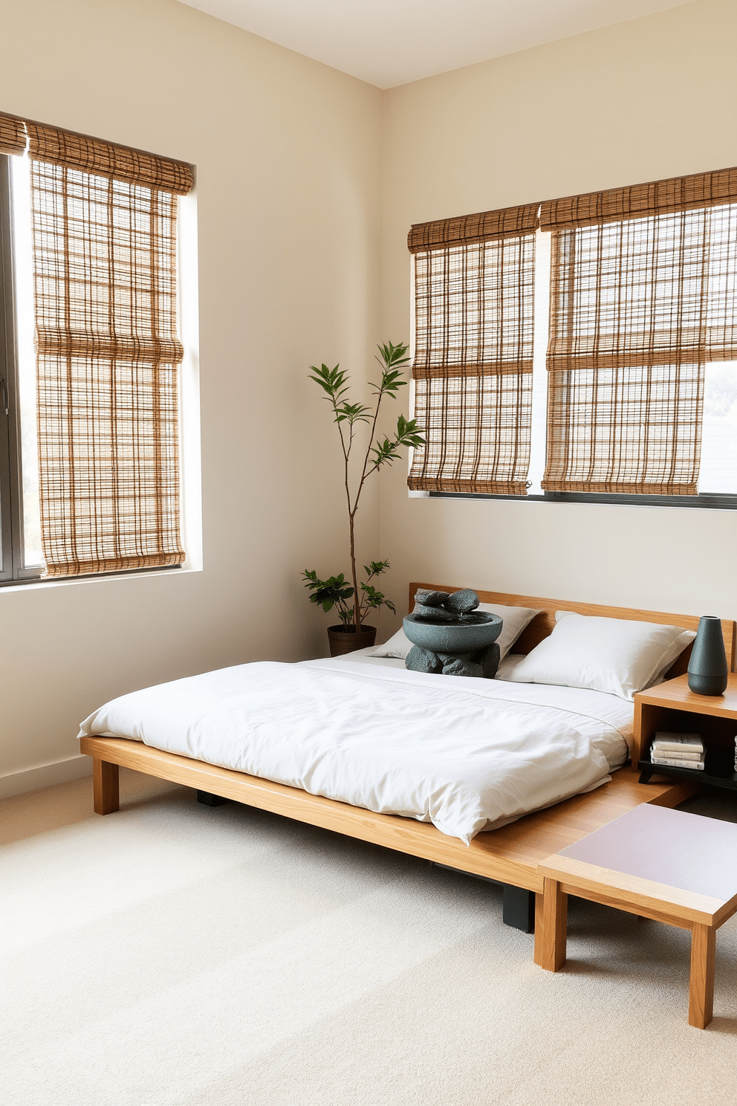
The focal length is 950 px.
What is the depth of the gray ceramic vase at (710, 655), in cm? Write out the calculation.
Opposite edges: (709, 616), (706, 695)
True size ≈ 26.5 cm
Size in pixels = √((709 − 706)² + (695 − 616)²) = 79 px
Depth = focal length × true size / size in pixels = 950 × 26.5 / 79 = 318.7 cm
